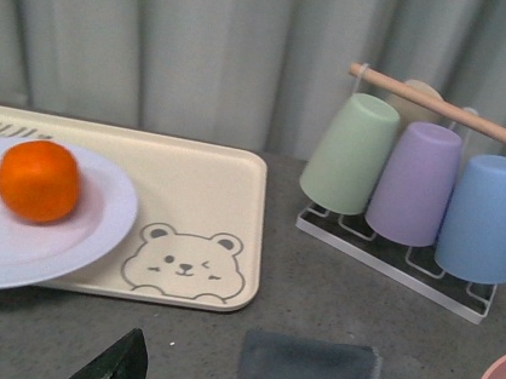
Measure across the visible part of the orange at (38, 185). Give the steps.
Physical size ≈ 7.9 cm
Edge pixels: (38, 141), (38, 224)
Size in the image = 224 - 141 = 83 px
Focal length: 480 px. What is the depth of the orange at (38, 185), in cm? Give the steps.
Depth = focal length · physical size / size in the image = 480 · 7.9 / 83 = 45.7 cm
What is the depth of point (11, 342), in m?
0.376
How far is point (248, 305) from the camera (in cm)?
46.0
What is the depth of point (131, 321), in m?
0.415
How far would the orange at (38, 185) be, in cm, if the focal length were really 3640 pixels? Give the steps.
Depth = focal length · physical size / size in the image = 3640 · 7.9 / 83 = 346.5 cm
